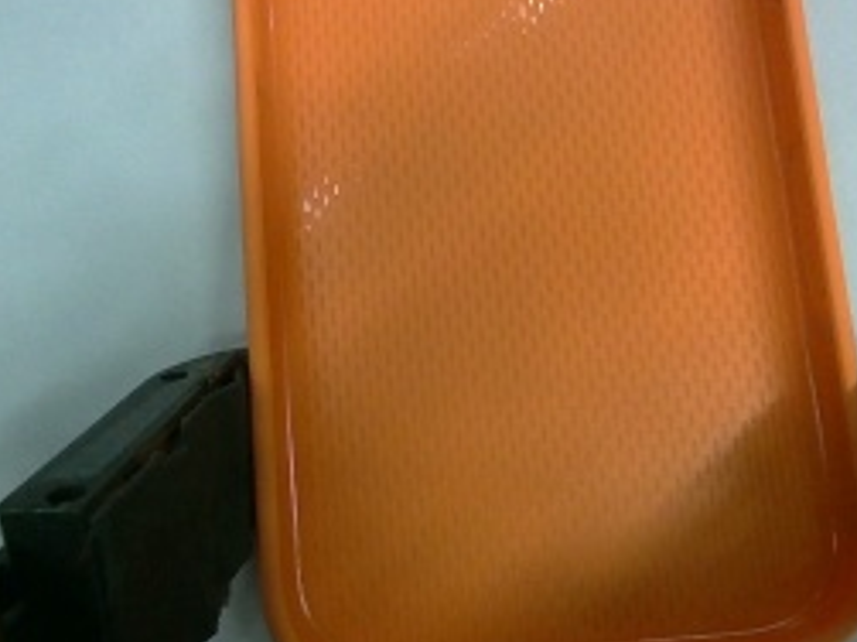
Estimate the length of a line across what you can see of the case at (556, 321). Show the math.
True size: about 7.1 cm
Edge pixels: (252, 336), (849, 308)
Apparent size = sqrt((849 - 252)^2 + (336 - 308)^2) = 598 px
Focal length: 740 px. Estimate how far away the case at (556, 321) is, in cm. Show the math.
Depth = focal length * true size / apparent size = 740 * 7.1 / 598 = 8.8 cm
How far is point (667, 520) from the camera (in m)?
0.088
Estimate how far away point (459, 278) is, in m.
0.093
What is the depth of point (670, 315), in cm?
9.1
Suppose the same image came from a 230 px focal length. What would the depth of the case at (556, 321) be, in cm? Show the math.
Depth = focal length * true size / apparent size = 230 * 7.1 / 598 = 2.7 cm
